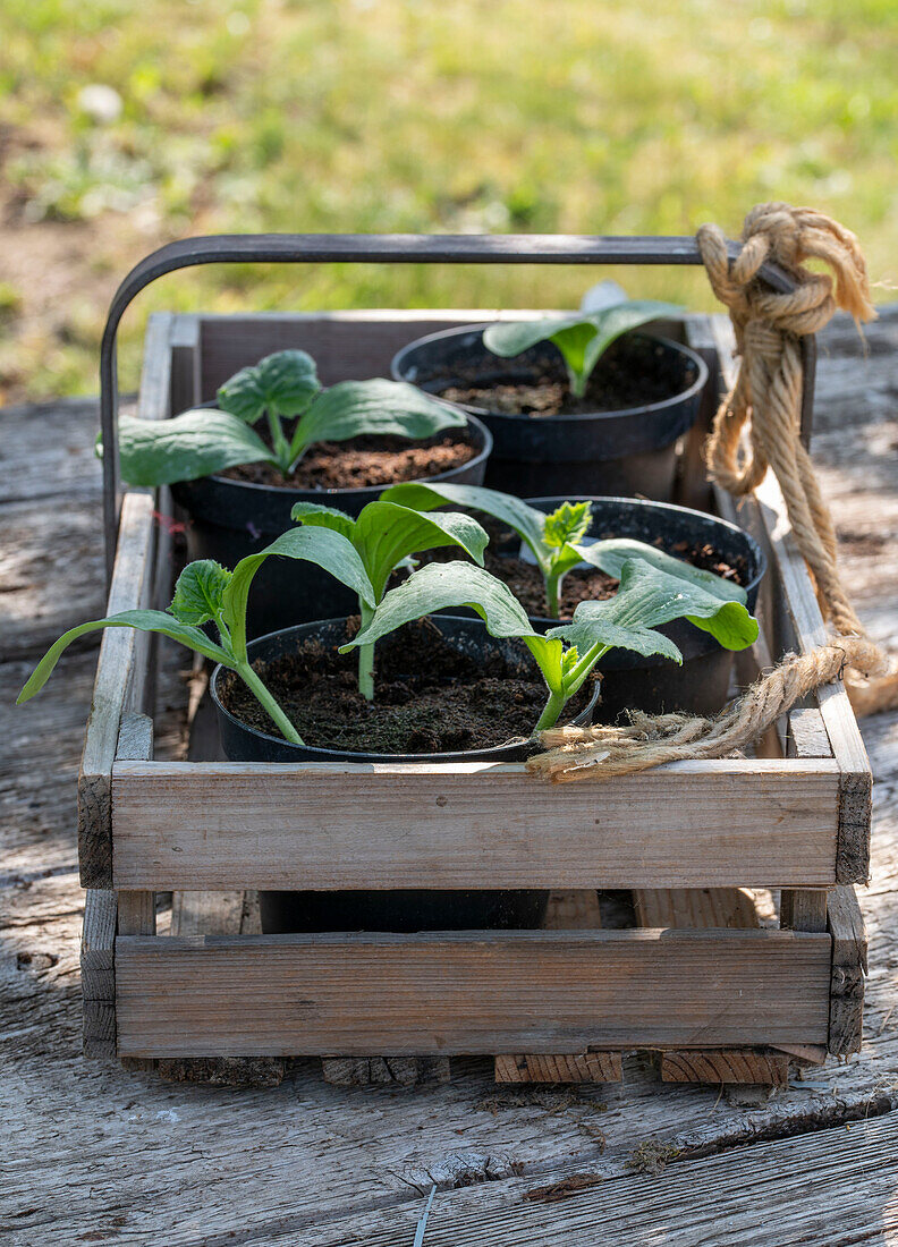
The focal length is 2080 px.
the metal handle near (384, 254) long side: 246 millimetres
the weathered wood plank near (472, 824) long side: 227 millimetres
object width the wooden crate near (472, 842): 262 millimetres
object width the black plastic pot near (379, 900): 124 millimetres
